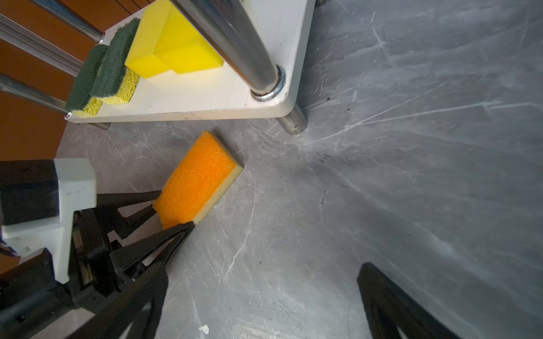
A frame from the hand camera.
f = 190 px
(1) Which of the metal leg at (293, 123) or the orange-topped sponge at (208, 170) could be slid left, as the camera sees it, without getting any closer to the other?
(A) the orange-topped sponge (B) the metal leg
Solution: (A) the orange-topped sponge
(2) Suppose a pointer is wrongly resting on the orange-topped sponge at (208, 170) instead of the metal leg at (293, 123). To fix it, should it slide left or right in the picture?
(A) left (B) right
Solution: (B) right
